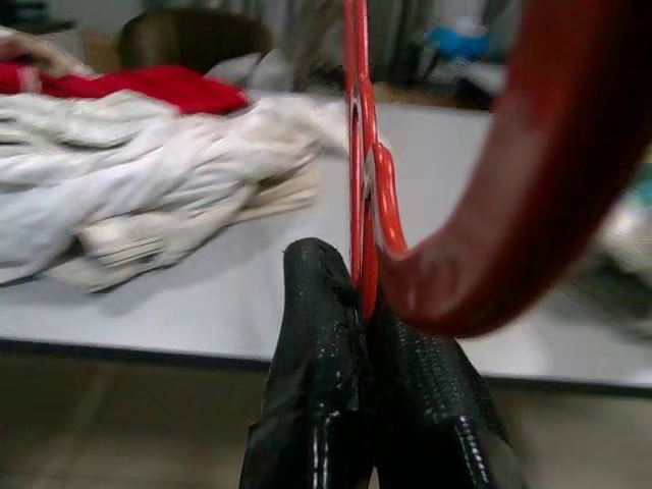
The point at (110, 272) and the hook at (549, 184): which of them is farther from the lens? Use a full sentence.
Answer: Depth comparison of the point at (110, 272) and the hook at (549, 184): the farther is the point at (110, 272).
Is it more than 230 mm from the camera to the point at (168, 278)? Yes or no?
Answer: yes
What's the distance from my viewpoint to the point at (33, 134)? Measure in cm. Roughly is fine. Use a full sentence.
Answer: The point at (33, 134) has a depth from the camera of 34 cm.
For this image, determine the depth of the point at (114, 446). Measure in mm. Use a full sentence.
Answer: The distance from the camera to the point at (114, 446) is 888 mm.
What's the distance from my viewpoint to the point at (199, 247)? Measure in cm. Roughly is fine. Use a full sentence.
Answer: In this image, the depth of the point at (199, 247) is roughly 36 cm.
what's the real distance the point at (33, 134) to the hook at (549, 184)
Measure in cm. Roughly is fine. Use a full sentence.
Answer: distance from the point at (33, 134) to the hook at (549, 184) is roughly 40 cm
